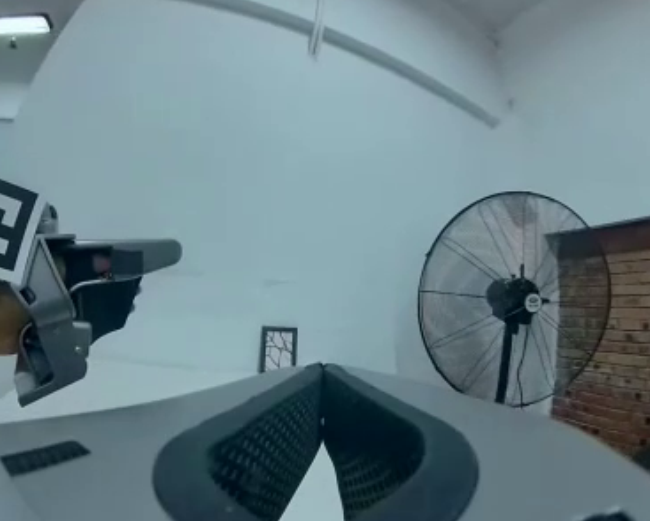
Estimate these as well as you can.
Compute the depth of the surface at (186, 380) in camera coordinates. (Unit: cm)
About 64.6 cm.
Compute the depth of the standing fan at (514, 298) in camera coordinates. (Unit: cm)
About 81.0 cm.
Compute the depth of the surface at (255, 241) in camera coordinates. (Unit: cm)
About 82.4 cm.
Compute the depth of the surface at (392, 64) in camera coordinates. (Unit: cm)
About 109.0 cm.
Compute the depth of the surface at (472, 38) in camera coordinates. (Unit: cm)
About 137.3 cm.
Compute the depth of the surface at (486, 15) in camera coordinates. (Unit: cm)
About 133.3 cm.
